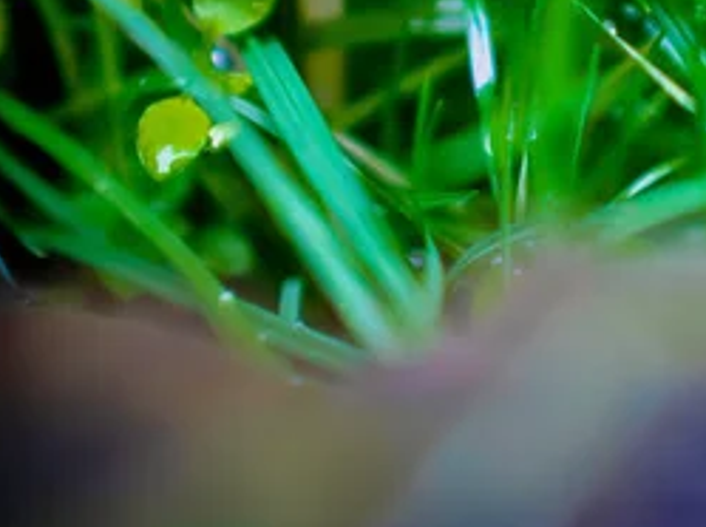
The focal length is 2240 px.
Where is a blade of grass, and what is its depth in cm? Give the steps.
Position in the image: (335, 191)
Edges: (256, 38), (395, 344)
Size in the image = √((395 - 256)² + (344 - 38)²) = 336 px
Real size ≈ 1.5 cm
Distance = focal length × real size / size in the image = 2240 × 1.5 / 336 = 10.0 cm
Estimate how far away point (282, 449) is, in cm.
7.6
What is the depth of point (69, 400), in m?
0.078
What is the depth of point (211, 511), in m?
0.074
